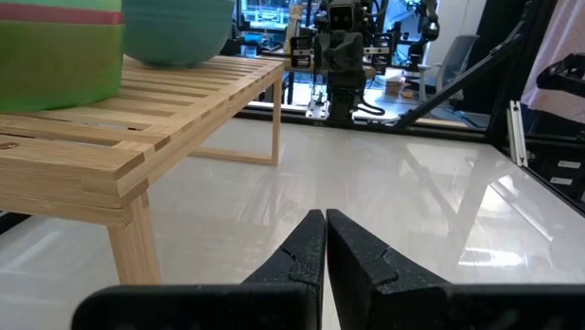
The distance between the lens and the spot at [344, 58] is 539 mm.
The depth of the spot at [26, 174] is 132 mm.
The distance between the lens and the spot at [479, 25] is 2660 mm.
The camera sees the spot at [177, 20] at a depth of 306 mm.
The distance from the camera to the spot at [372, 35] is 602 mm.
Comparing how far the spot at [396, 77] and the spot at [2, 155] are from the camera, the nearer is the spot at [2, 155].
